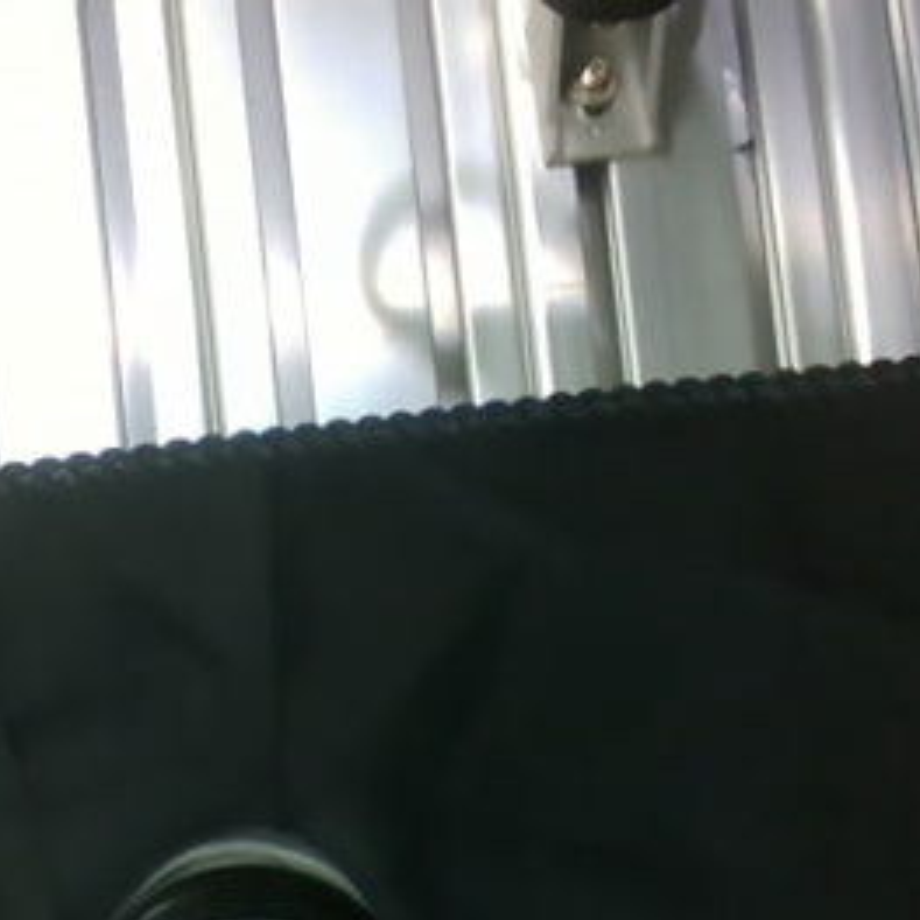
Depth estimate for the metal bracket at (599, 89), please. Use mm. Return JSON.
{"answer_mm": 389}

